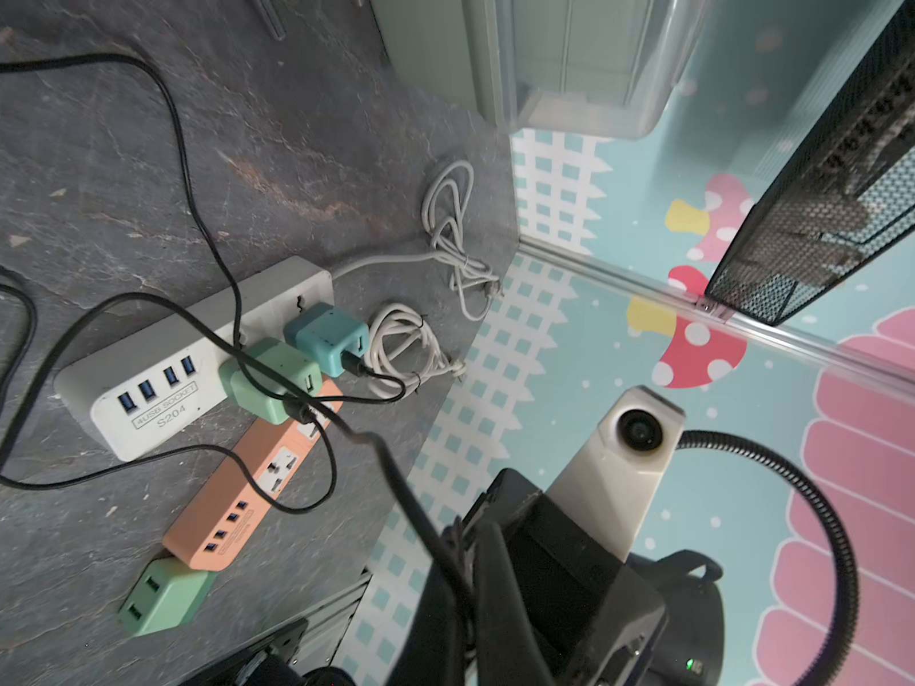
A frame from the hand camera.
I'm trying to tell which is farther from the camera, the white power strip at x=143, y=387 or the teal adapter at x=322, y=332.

the teal adapter

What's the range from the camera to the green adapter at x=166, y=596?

approximately 269 millimeters

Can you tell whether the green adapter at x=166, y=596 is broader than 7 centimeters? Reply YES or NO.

NO

